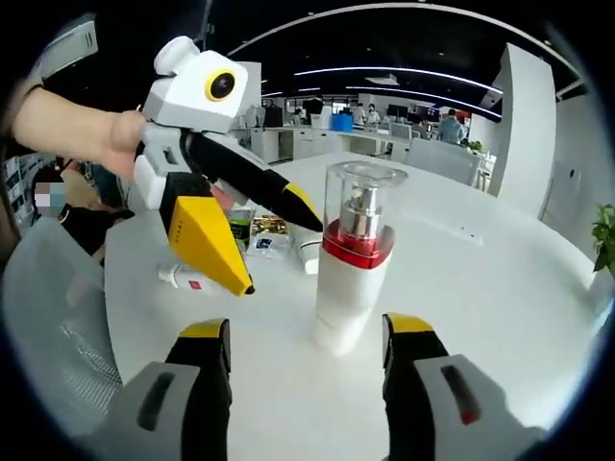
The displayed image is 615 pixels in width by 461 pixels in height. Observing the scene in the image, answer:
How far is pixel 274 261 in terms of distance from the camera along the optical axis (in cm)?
28.6

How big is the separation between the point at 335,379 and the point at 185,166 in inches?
7.84

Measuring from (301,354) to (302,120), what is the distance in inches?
161.04

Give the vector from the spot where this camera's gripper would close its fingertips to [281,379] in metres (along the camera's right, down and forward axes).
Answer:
(-0.033, 0.077, 0.014)

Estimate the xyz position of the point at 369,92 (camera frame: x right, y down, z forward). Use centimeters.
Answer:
(177.6, -384.5, 453.3)

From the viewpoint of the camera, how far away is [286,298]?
22.8 centimetres

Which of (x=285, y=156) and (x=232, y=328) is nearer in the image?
(x=232, y=328)

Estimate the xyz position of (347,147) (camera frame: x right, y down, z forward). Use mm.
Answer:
(584, -1165, 2665)

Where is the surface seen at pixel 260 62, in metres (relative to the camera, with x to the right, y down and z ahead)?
(-1.087, -4.010, 3.547)

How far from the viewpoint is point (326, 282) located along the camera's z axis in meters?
0.126

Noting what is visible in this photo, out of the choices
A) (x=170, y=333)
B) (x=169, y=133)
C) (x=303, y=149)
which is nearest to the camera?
(x=169, y=133)

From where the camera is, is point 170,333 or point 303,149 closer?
point 170,333

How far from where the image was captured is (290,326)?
0.195m

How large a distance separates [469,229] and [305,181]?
1.559 feet

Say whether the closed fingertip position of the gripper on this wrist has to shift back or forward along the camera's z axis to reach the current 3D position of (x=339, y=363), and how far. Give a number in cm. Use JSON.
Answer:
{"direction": "forward", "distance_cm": 2.8}

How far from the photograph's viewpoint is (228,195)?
17.8 cm

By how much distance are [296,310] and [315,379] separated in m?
0.084

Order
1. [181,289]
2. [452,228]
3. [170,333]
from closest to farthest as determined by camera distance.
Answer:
[170,333] → [181,289] → [452,228]

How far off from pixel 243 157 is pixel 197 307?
0.180 metres

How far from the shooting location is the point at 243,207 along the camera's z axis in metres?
0.439

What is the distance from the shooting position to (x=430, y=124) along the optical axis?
3466mm

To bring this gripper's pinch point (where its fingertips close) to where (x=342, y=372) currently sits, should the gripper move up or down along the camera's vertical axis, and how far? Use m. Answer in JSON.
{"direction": "down", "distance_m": 0.074}

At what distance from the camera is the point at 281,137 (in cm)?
357.9

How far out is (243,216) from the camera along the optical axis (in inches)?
15.53

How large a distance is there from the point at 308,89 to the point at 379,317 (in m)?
6.208

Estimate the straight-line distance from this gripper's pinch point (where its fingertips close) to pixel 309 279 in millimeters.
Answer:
129
